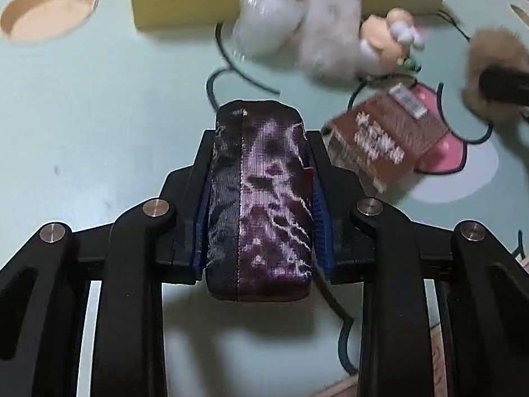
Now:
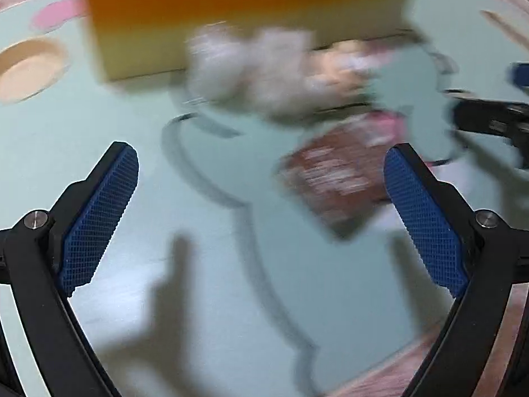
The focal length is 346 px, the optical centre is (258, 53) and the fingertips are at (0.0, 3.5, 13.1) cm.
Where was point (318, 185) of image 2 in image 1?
[371, 150]
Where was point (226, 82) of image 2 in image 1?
[273, 38]
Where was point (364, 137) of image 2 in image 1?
[411, 107]
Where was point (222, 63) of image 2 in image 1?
[272, 17]
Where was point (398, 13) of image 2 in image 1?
out of view
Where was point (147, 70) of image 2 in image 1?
[182, 20]
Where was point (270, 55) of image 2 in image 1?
[322, 14]
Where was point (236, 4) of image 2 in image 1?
out of view
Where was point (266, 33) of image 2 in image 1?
out of view
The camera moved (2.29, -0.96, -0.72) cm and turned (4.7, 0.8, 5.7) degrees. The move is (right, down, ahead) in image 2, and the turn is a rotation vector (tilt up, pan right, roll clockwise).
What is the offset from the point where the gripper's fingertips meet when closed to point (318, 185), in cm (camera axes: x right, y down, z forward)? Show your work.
Match in image 1: (371, 150)
Lens distortion: small
With the camera's turn undone = (371, 150) rotated by (-4.7, -0.8, -5.7) degrees = (379, 169)
Disparity in x = 379 − 318 = 61 px
Pixels from centre = 379 − 258 = 121 px
Depth = (focal length × move right − pixels from centre × move ahead) ÷ disparity = (346 × 2.29 − 121 × (-0.72)) ÷ 61 = (792.34 − (-87.12)) ÷ 61 = 879.46 ÷ 61 = 14.4 cm
Right of the camera ≈ 2.7 cm
Down from the camera ≈ 5.9 cm
From the fingertips = (right, down, depth) − fingertips = (2.7, 5.9, 14.4) − (0.0, 3.5, 13.1) = (2.7, 2.4, 1.3) cm
Between the fingers? no
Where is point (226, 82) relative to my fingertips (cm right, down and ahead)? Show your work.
Match in image 1: (273, 38)
Lens distortion: small
With the camera's turn undone = (273, 38) rotated by (-4.7, -0.8, -5.7) degrees = (268, 65)
Disparity in x = 268 − 226 = 42 px
Pixels from centre = 268 − 258 = 10 px
Depth = (focal length × move right − pixels from centre × move ahead) ÷ disparity = (346 × 2.29 − 10 × (-0.72)) ÷ 42 = (792.34 − (-7.2)) ÷ 42 = 799.54 ÷ 42 = 19.0 cm
Right of the camera = (x − centre x) × depth ÷ focal length = (226 − 258) × 19.0 ÷ 346 = -1.8 cm
Down from the camera = (y − centre y) × depth ÷ focal length = (82 − 53) × 19.0 ÷ 346 = 1.6 cm
From the fingertips = (right, down, depth) − fingertips = (-1.8, 1.6, 19.0) − (0.0, 3.5, 13.1) = (-1.8, -1.9, 5.9) cm
Between the fingers? no
